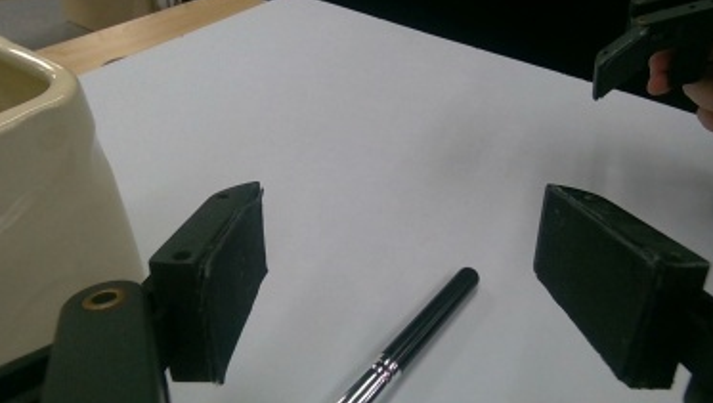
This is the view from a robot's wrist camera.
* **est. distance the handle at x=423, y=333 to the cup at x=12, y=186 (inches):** 6.2
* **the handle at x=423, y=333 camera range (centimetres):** 18.8
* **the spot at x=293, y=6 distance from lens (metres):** 0.482
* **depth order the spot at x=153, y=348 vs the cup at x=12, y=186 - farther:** cup at x=12, y=186
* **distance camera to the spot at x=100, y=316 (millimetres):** 65
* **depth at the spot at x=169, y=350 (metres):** 0.074
